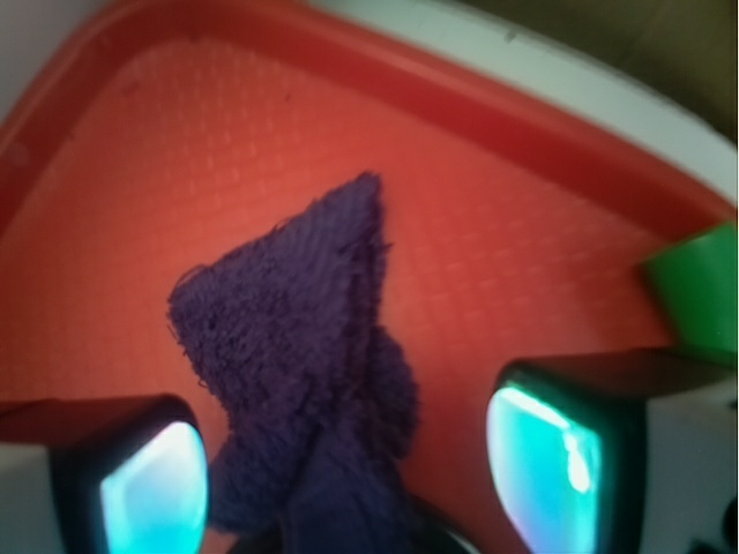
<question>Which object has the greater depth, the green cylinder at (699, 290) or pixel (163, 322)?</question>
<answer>Pixel (163, 322)</answer>
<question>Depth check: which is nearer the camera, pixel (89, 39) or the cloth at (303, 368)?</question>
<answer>The cloth at (303, 368)</answer>
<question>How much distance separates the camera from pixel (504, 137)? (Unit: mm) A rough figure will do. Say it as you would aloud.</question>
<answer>One hundred twenty-nine millimetres</answer>
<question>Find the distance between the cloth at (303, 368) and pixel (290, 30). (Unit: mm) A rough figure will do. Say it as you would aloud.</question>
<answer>One hundred twenty-four millimetres</answer>
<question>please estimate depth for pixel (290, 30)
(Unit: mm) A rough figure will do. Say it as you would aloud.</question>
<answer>One hundred thirty-eight millimetres</answer>
